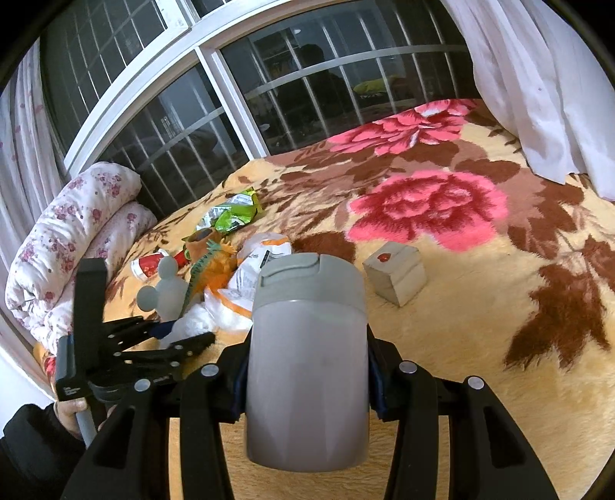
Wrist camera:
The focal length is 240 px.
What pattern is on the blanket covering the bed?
Large pink flowers with brown leaves
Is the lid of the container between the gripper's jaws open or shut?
The container's lid is shut.
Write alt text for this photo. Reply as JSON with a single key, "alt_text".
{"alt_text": "A black gripper holds a pale plastic container above a bed with a flowery blanket, with a pile of small items and a small box nearby and barred windows behind."}
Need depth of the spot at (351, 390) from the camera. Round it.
3 inches
